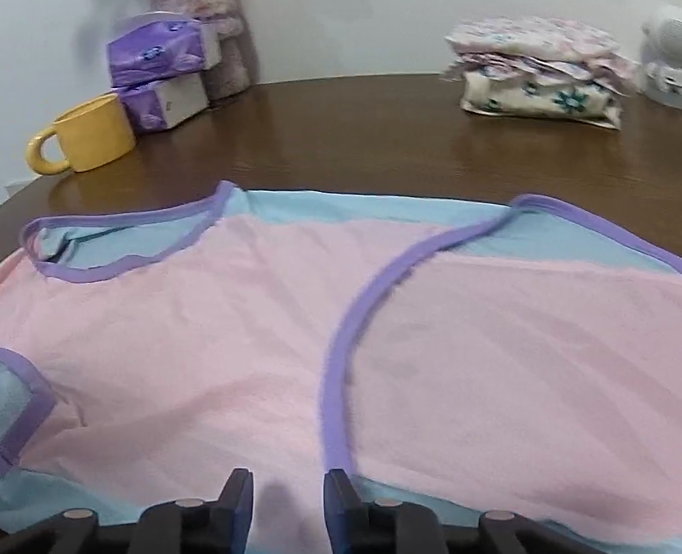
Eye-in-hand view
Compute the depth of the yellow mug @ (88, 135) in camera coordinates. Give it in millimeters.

It's roughly 572 mm from the lens.

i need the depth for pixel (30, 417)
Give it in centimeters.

The depth is 23.0 cm.

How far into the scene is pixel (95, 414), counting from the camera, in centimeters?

It's roughly 22.7 cm from the lens.

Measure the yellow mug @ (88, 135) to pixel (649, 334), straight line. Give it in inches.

Best guess: 24.5 in.

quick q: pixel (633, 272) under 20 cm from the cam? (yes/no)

no

